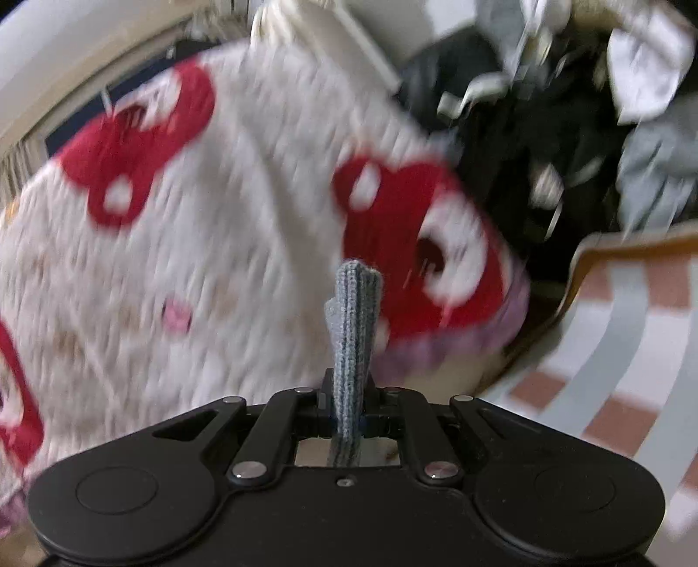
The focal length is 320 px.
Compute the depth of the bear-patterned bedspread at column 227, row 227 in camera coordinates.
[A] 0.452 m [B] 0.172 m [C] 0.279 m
[C] 0.279 m

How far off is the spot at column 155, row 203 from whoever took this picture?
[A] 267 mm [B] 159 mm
[A] 267 mm

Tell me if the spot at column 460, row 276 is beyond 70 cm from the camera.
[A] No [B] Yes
[A] No

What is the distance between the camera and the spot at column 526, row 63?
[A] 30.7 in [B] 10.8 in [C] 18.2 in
[B] 10.8 in

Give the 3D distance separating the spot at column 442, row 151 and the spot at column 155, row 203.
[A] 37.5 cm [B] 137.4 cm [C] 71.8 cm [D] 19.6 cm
[A] 37.5 cm

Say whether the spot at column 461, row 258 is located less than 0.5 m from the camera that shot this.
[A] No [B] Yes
[B] Yes

